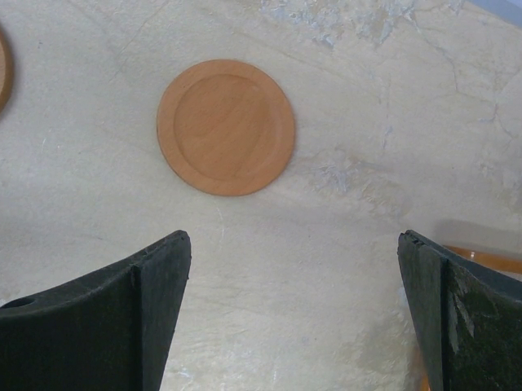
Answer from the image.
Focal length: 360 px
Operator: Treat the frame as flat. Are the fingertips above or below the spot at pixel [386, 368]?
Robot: above
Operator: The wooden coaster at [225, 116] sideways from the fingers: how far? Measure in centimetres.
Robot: left: 4.6
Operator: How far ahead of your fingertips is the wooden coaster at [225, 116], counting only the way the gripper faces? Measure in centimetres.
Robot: 10.7
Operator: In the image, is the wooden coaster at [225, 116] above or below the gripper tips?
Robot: above
